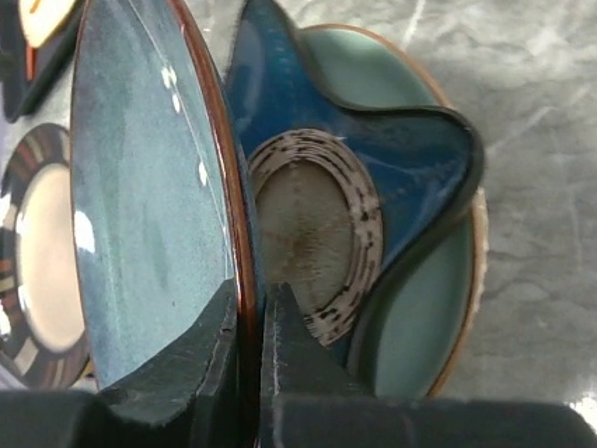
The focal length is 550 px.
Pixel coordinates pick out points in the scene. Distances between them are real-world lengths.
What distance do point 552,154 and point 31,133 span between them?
16.28 inches

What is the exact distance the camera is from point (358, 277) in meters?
0.238

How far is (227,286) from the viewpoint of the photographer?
132mm

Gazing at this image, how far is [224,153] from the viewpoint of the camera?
0.398 feet

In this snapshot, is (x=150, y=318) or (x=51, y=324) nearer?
(x=150, y=318)

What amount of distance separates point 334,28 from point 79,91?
12.2cm

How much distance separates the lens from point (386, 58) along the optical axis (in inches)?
8.72

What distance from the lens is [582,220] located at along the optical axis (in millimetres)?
217

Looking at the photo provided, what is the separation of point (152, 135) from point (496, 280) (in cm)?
15.8

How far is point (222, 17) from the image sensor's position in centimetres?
39.9

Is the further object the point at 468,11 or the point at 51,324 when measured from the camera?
the point at 51,324

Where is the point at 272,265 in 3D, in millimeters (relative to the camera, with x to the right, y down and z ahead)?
(-13, 21, 279)

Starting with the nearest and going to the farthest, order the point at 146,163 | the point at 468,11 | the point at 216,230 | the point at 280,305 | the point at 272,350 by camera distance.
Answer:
the point at 272,350
the point at 280,305
the point at 216,230
the point at 146,163
the point at 468,11

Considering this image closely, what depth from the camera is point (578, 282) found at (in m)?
0.217

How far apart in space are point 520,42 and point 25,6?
0.630m

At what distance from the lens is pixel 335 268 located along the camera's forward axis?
0.248 meters

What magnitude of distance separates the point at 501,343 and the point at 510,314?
1.4cm

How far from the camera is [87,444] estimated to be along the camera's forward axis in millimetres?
34

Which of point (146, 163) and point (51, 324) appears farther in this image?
point (51, 324)

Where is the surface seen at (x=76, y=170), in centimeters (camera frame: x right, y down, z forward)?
(-11.5, -2.8, 28.0)

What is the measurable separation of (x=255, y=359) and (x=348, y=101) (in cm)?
12.7

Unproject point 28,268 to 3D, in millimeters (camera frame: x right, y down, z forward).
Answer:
(-250, 41, 497)

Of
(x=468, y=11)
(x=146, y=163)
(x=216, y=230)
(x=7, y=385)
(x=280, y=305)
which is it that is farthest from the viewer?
(x=7, y=385)
